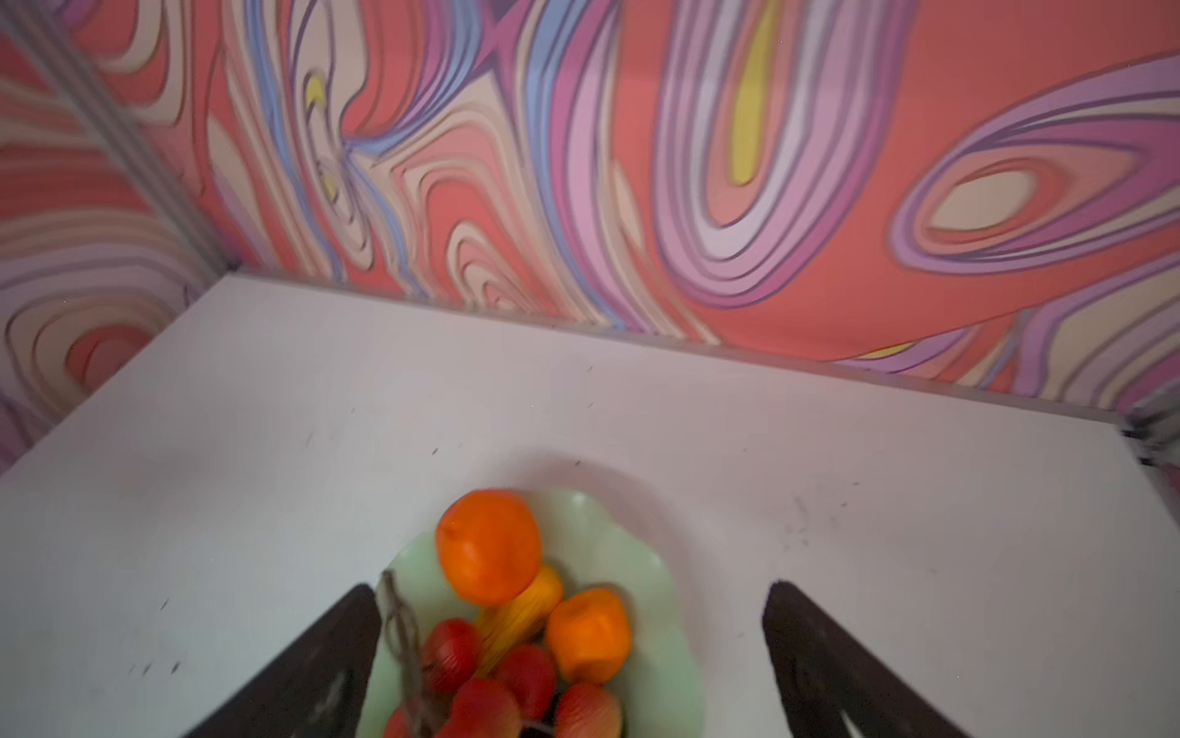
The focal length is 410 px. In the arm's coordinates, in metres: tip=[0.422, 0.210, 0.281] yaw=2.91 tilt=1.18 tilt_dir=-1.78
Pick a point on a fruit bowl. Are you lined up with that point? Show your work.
Fruit bowl: at (596, 555)
Spot straight below the gripper: (587, 694)
Gap right in the image ≈ 0.010 m
Gap up in the image ≈ 0.085 m
Image right, in the arm's axes = (cos(yaw), sin(yaw)) = (cos(2.91), sin(2.91)) = (-0.973, 0.230)
Image up, in the arm's axes = (-sin(yaw), cos(yaw)) = (-0.230, -0.973)
Move = gap right × image right + gap up × image up = 0.010 × (-0.973, 0.230) + 0.085 × (-0.230, -0.973) = (-0.029, -0.080) m
New position = tip + move = (0.422, 0.210) + (-0.029, -0.080) = (0.393, 0.130) m
Length of the move = √((-0.029)² + (-0.080)²) = 0.085 m
Lined up (within 0.02 m)? 0.085 ≥ 0.02, so no
